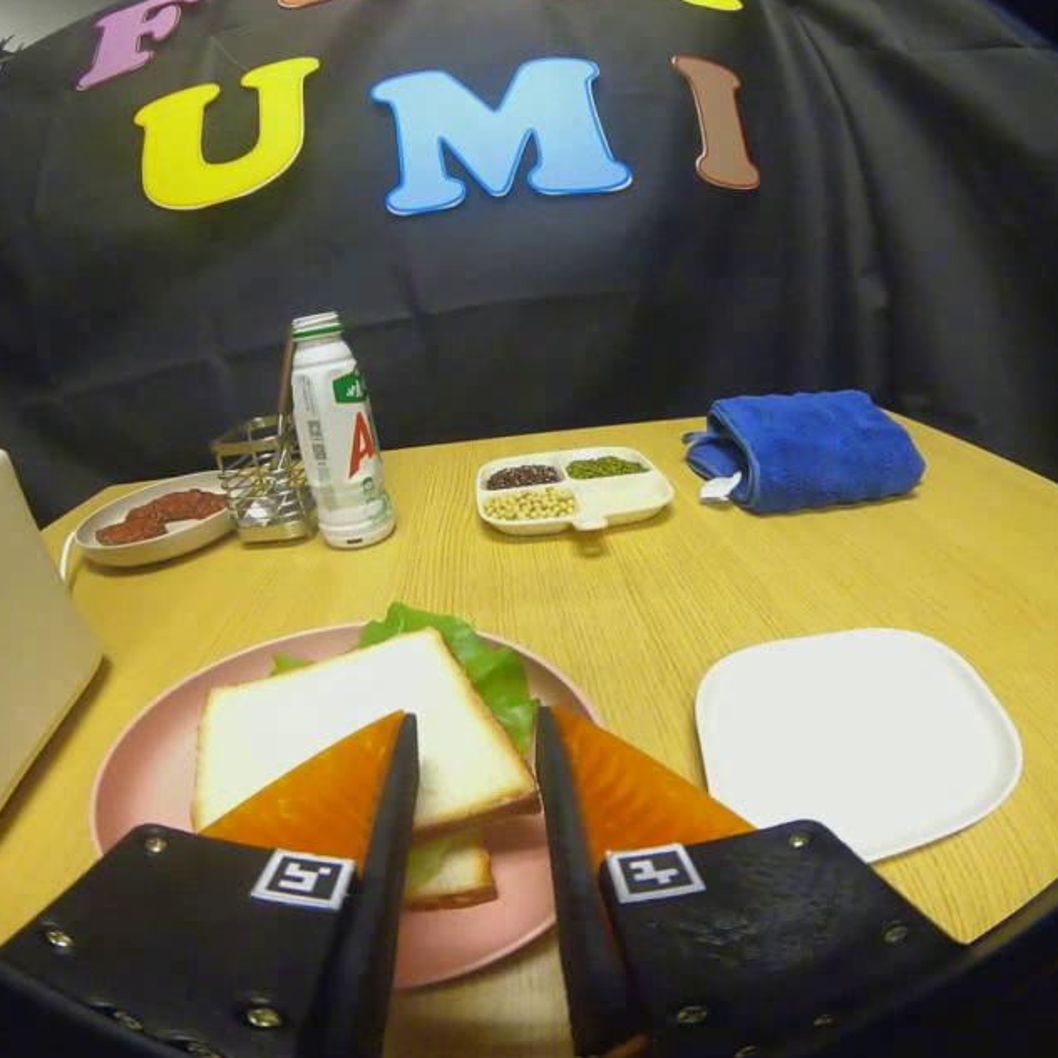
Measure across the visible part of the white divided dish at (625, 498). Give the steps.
Actual size ≈ 16.2 cm
Opposite edges: (476, 499), (666, 481)
Size in the image = sqrt((666 - 476)^2 + (499 - 481)^2) = 191 px
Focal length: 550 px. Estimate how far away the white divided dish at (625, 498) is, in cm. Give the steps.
Depth = focal length * actual size / size in the image = 550 * 16.2 / 191 = 46.6 cm
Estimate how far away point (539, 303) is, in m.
0.704
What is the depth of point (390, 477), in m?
0.594
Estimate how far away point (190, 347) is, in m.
0.723
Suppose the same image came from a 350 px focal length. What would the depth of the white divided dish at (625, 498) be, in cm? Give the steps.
Depth = focal length * actual size / size in the image = 350 * 16.2 / 191 = 29.7 cm
